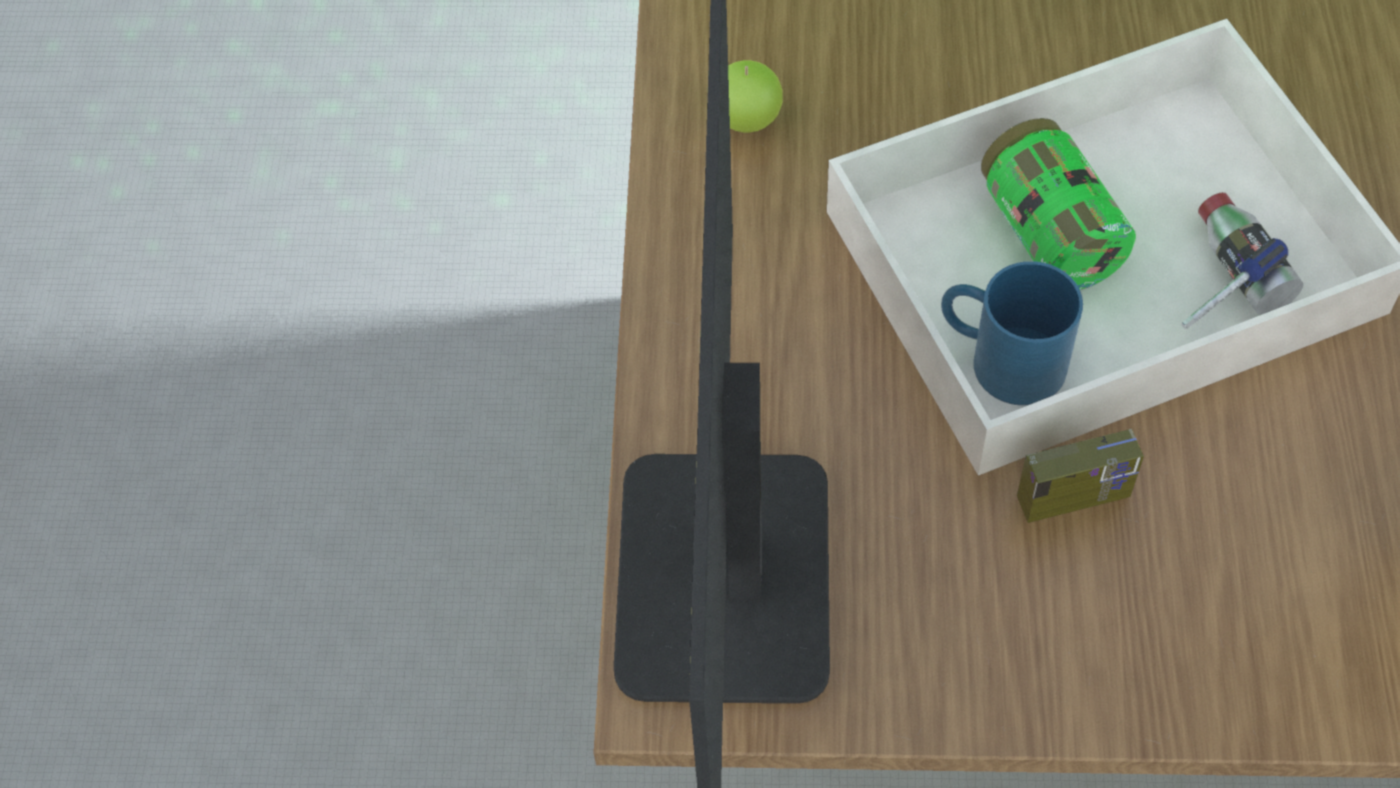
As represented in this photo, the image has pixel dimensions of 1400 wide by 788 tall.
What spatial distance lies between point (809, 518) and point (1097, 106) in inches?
19.81

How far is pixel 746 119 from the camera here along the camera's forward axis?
5.752ft

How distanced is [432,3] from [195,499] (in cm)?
87.4

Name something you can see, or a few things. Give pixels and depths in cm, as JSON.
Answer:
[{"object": "screwdriver", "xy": [1249, 272], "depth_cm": 162.0}, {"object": "mug", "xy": [1025, 314], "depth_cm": 164.2}]

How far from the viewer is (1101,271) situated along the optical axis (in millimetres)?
1663

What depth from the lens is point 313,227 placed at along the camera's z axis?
2.652 m

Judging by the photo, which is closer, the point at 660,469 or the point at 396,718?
the point at 660,469

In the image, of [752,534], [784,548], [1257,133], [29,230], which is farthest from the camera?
[29,230]

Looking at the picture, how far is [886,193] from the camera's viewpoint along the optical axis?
5.718ft

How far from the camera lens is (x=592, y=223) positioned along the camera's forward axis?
264.1cm

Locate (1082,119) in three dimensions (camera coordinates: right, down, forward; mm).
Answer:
(355, -255, 1774)

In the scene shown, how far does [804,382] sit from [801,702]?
0.296 metres

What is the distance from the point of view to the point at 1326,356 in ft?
5.389

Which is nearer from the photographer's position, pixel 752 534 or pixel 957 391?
pixel 752 534

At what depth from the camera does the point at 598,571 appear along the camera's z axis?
235.9 centimetres

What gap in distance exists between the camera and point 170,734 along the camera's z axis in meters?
2.264

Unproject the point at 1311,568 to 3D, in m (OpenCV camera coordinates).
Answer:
(0.492, 0.140, 1.538)

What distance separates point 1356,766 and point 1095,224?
48.4cm
